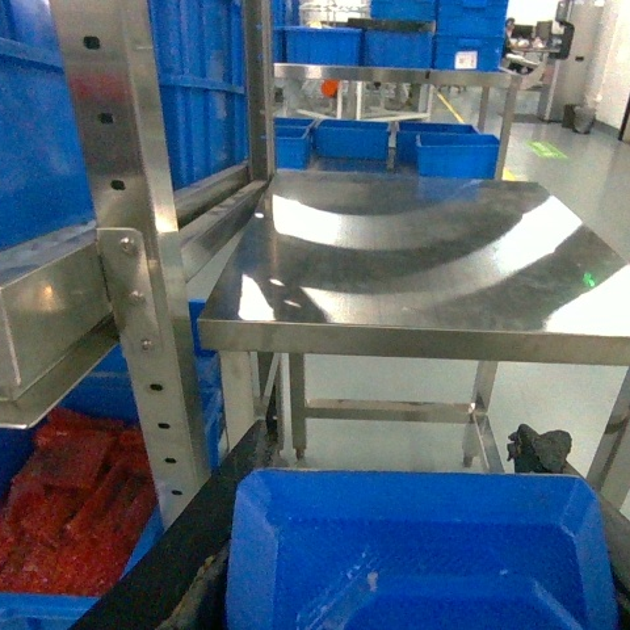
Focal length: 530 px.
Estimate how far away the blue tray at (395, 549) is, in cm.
6.2
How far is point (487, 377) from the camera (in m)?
1.34
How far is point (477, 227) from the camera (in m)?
0.86
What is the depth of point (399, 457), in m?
1.51
